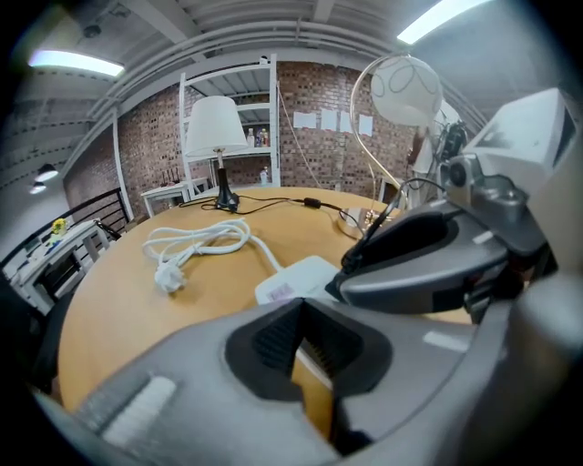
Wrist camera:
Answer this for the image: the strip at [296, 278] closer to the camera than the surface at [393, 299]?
nope

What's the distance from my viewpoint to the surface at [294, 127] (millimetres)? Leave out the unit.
1454

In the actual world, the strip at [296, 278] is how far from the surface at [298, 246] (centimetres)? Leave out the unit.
9.8

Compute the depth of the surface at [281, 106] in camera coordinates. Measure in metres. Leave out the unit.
1.313

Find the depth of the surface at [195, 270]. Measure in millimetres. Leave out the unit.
173

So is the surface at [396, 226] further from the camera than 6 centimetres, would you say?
yep

